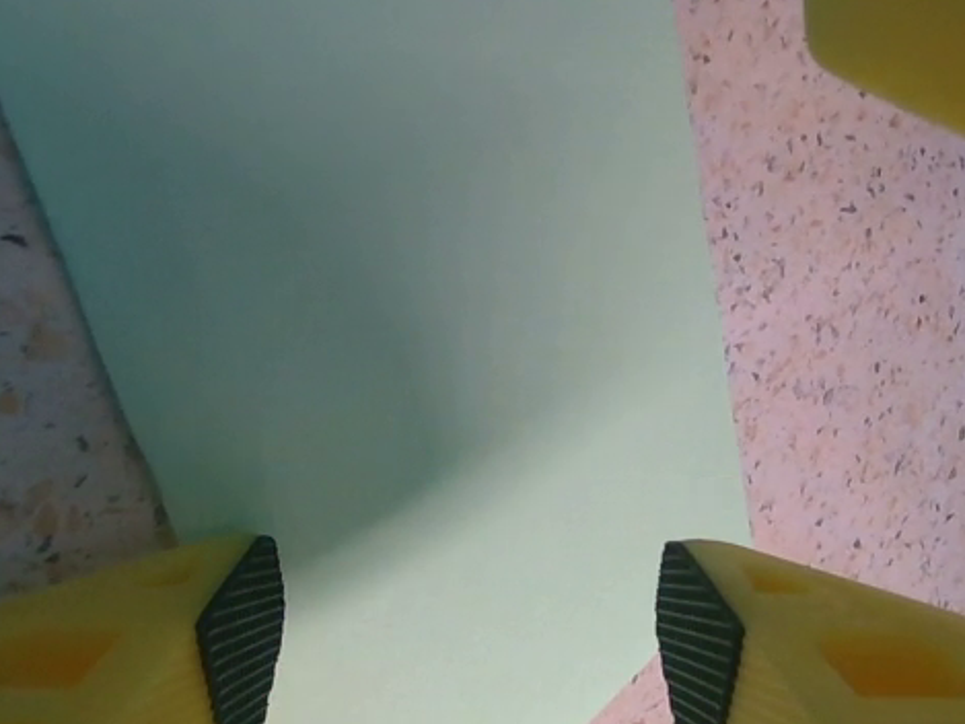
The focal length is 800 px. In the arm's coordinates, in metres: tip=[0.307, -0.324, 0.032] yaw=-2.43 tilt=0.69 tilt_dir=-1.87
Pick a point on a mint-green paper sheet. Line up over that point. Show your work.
Mint-green paper sheet: at (332, 50)
Going straight down, the gripper lands at: (387, 516)
Offset right in the picture ~ -0.008 m
Offset up in the picture ~ 0.061 m
Picture right, in the arm's axes = (cos(yaw), sin(yaw)) = (cos(-2.43), sin(-2.43)) = (-0.757, -0.653)
Picture up, in the arm's axes = (-sin(yaw), cos(yaw)) = (0.653, -0.757)
Move = offset right * picture right + offset up * picture up = -0.008 * (-0.757, -0.653) + 0.061 * (0.653, -0.757) = (0.046, -0.041) m
Goal = tip + move = (0.307, -0.324) + (0.046, -0.041) = (0.353, -0.365) m
Distance to move = sqrt(0.046**2 + (-0.041)**2) = 0.062 m
Lined up to begin with (within 0.02 m)? 0.062 >= 0.02, so no
